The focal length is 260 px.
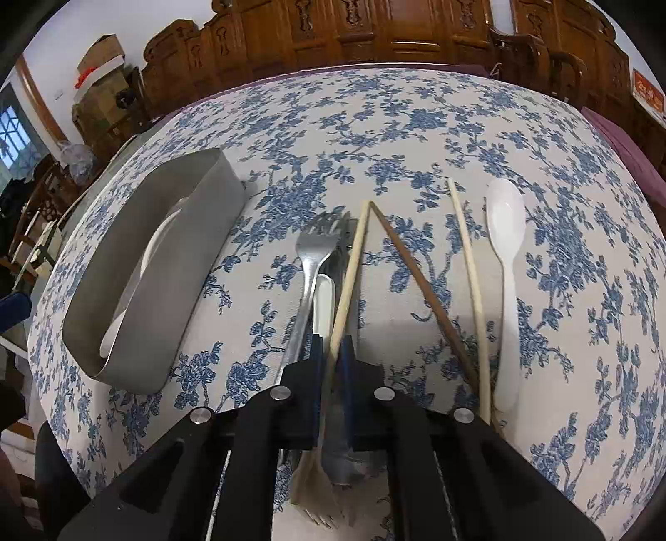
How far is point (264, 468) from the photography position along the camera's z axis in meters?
0.049

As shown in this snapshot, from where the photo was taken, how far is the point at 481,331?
11.8 cm

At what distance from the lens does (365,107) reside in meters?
0.283

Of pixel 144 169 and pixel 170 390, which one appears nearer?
pixel 170 390

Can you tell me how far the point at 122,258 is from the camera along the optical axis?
0.199 metres

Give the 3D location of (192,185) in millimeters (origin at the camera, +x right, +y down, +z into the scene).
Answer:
(-153, -105, 239)

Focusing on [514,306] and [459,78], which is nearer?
[514,306]

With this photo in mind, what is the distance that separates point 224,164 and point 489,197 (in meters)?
0.205

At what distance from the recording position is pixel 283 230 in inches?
7.57

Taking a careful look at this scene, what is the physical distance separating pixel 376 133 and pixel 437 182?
0.101m

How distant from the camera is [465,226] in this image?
0.509ft

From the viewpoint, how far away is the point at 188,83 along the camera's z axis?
1033 mm

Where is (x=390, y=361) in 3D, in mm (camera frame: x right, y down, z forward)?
(31, 42, 129)

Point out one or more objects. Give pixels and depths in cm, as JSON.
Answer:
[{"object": "white plastic spoon", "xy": [506, 233], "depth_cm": 14.1}, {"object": "metal fork", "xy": [310, 254], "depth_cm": 15.4}, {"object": "grey metal tray", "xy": [179, 250], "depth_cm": 15.3}, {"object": "brown chopstick", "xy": [416, 275], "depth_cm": 14.8}, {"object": "pale chopstick", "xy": [354, 258], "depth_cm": 15.6}, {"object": "white spoon handle", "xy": [324, 304], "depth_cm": 14.1}]

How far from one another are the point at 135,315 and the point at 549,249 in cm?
28.3

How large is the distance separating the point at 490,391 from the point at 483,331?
0.033 m

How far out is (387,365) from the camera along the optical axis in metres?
0.128

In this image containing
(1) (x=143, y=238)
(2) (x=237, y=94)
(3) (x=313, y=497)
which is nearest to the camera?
(3) (x=313, y=497)
